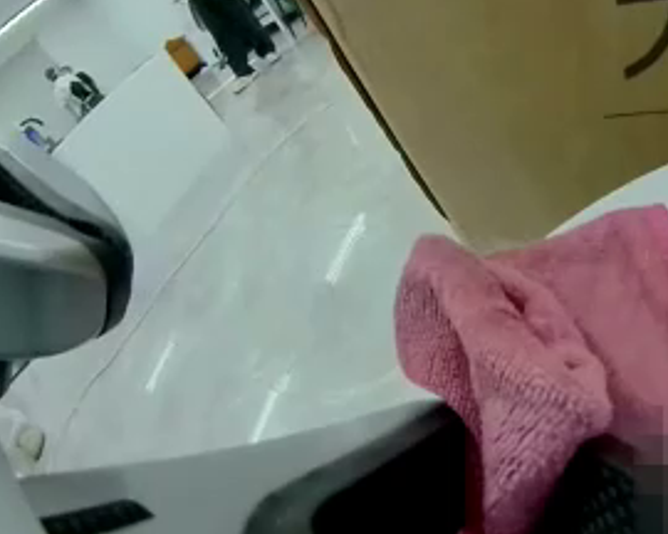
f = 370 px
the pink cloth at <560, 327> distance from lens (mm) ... 86
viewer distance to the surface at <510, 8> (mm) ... 189
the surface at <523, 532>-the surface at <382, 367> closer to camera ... surface at <523, 532>
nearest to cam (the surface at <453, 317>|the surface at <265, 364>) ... surface at <453, 317>
